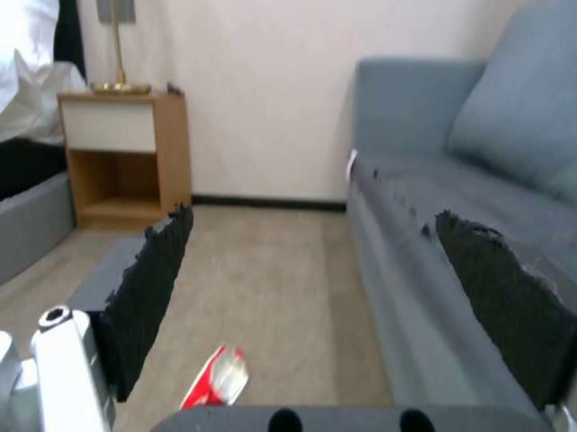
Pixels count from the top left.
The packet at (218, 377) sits 641 millimetres from the camera.
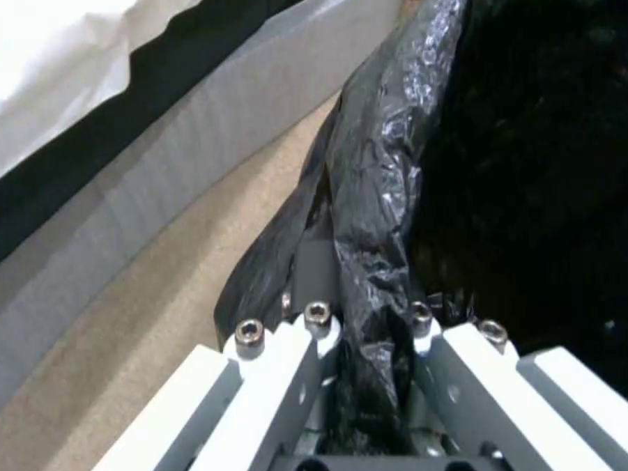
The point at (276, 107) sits 702 millimetres from the camera.
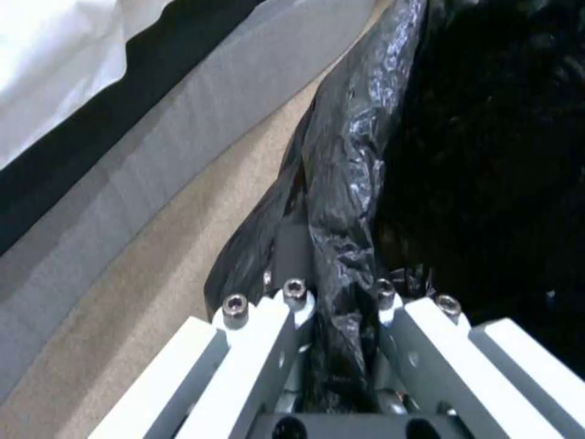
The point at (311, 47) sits 717 millimetres from the camera.
